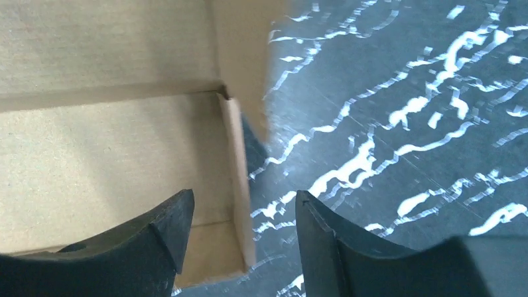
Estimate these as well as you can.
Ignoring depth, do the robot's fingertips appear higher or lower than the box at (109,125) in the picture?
Lower

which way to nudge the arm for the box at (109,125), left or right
Left

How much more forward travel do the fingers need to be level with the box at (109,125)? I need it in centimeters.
About 4.4 centimeters

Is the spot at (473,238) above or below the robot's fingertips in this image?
Below

